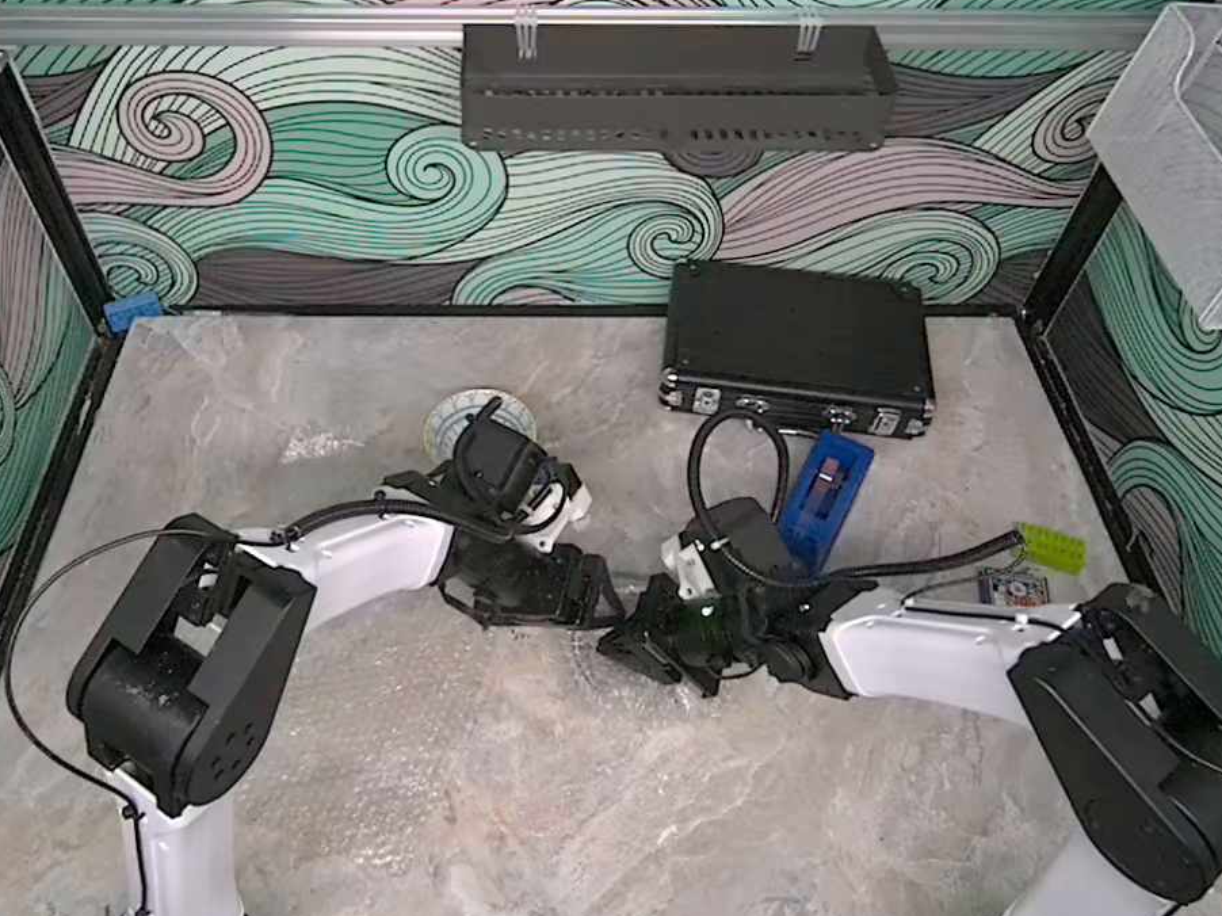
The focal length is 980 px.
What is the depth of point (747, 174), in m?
1.15
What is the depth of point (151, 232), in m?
1.20
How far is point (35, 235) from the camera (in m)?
1.13
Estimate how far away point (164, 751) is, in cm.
49.4
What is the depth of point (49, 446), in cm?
116.4
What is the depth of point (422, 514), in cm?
66.9
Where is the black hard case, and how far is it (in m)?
(730, 331), 1.162 m
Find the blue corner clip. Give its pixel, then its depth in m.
(119, 316), 1.244 m
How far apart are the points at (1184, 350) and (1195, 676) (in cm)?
65.8
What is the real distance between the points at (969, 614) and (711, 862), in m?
0.36
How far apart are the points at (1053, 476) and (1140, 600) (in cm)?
62.2
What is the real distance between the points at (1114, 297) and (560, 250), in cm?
64.3
